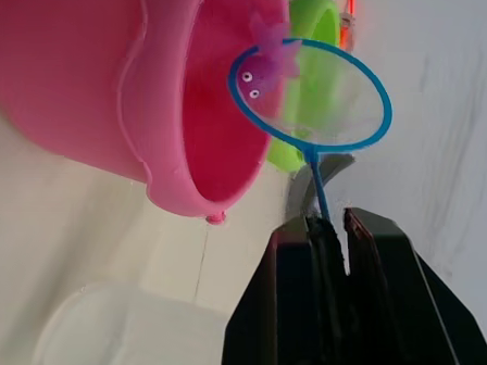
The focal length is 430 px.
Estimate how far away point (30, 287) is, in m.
0.193
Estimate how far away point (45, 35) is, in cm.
12.5
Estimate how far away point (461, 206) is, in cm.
66.3
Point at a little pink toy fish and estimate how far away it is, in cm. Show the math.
Location: (274, 62)
Edge pixels: (251, 56), (298, 68)
Size in pixels = √((298 - 251)² + (68 - 56)²) = 49 px
Physical size ≈ 2.0 cm
Depth = focal length · physical size / size in pixels = 430 · 2.0 / 49 = 17.6 cm
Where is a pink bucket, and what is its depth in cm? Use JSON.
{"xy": [110, 48], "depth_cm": 11.9}
